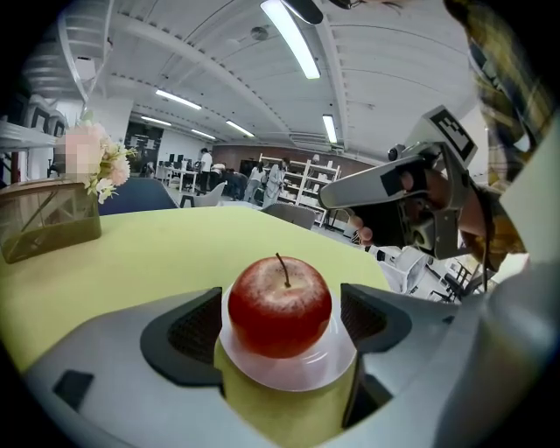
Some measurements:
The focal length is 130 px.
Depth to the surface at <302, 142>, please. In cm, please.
That's 405.4 centimeters.
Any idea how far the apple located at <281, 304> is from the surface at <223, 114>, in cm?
About 537.5 centimeters apart.
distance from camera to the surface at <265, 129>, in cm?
I'd say 421.1 centimeters.
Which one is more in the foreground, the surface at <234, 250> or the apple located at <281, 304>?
I'd say the apple located at <281, 304>.
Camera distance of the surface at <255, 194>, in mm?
It's about 3916 millimeters away.
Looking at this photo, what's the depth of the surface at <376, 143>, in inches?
116.3 inches or so.
